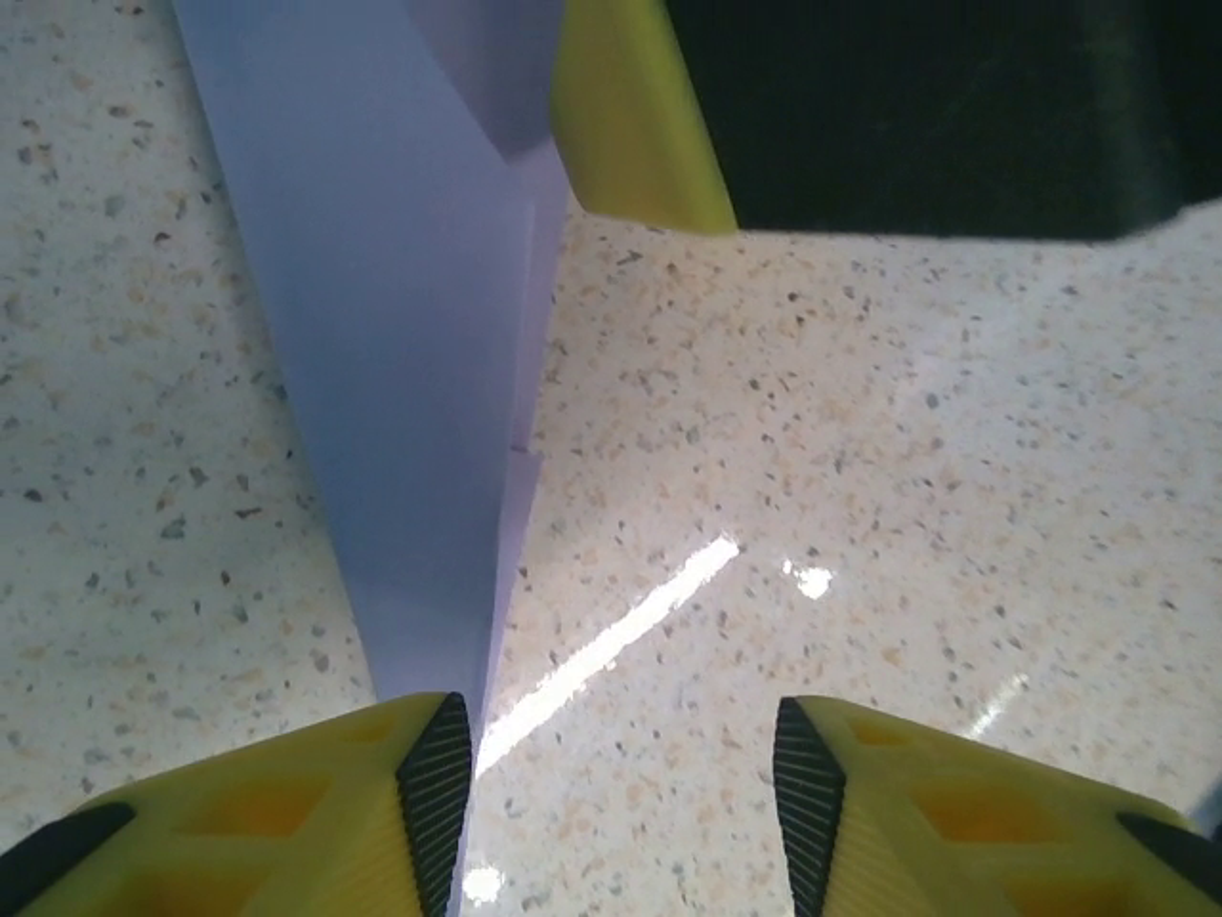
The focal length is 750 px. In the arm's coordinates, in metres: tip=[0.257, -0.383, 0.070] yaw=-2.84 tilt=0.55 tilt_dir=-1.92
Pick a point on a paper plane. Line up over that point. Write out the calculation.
Paper plane: pixel (382, 344)
Going straight down, the gripper lands at: (521, 617)
Offset right in the image ~ -0.025 m
Offset up in the image ~ 0.053 m
Image right, in the arm's axes = (cos(yaw), sin(yaw)) = (cos(-2.84), sin(-2.84)) = (-0.955, -0.297)
Image up, in the arm's axes = (-sin(yaw), cos(yaw)) = (0.297, -0.955)
Move = offset right * image right + offset up * image up = -0.025 * (-0.955, -0.297) + 0.053 * (0.297, -0.955) = (0.040, -0.043) m
Target = tip + move = (0.257, -0.383) + (0.040, -0.043) = (0.297, -0.426) m
Distance to move = sqrt(0.040**2 + (-0.043)**2) = 0.059 m
Lined up before moving (within 0.02 m)? 0.059 >= 0.02, so no
